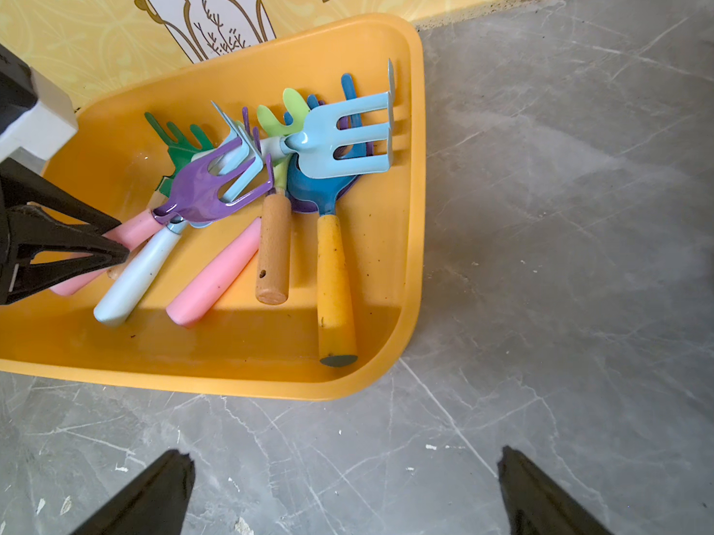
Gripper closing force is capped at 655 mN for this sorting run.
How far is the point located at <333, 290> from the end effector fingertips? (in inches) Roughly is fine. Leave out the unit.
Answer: 5
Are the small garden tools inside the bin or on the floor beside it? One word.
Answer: Inside
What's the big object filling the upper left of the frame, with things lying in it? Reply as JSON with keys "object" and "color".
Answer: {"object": "plastic bin", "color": "yellow-orange"}
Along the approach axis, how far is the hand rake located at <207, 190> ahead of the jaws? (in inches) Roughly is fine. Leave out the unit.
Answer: 8
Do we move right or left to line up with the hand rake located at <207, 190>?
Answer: left
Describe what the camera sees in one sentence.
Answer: A yellow-orange plastic bin holding colorful small garden hand tools sits on a gray marbled surface, with black gripper parts visible at the left and bottom edges.
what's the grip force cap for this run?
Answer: 655 mN
